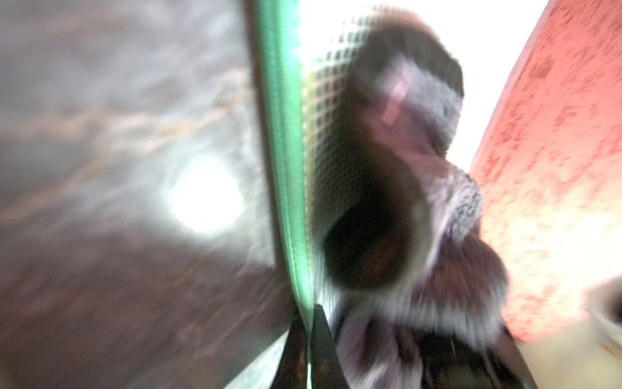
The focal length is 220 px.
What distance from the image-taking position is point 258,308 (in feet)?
0.23

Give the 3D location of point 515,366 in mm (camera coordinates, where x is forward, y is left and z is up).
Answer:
(114, -109, -86)

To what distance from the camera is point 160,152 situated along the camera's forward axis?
32mm

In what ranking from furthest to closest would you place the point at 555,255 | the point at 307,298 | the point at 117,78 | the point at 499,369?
the point at 555,255 > the point at 499,369 > the point at 307,298 > the point at 117,78

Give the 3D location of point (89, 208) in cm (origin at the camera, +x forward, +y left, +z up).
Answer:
(2.9, 2.9, -0.2)

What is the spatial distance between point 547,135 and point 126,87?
74.3cm

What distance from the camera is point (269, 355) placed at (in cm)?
8.9

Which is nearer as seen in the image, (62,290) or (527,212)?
(62,290)

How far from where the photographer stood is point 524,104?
503 mm

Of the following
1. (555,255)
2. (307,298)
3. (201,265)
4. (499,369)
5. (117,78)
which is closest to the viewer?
(117,78)

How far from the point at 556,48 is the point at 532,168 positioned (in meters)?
0.24

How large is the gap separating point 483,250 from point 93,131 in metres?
0.12

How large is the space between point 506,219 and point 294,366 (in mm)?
763

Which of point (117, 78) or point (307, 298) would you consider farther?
point (307, 298)

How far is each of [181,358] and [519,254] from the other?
0.83 metres

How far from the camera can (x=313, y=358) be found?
6.7 cm

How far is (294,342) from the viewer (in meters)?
0.07

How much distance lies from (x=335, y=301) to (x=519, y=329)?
0.91 m

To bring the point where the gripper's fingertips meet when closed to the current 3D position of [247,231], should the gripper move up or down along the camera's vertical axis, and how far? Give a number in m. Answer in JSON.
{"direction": "up", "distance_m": 0.042}

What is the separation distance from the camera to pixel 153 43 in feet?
0.09

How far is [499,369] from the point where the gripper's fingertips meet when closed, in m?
0.11

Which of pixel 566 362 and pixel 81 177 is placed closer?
pixel 81 177

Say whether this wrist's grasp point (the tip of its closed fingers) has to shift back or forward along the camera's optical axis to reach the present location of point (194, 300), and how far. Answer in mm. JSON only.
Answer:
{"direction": "back", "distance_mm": 47}

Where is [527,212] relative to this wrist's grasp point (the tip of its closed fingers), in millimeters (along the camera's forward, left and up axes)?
(465, -566, 2)

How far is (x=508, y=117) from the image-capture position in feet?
1.73

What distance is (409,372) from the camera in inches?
4.66

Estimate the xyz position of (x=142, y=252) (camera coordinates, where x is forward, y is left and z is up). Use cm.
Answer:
(3.6, 2.8, -0.9)
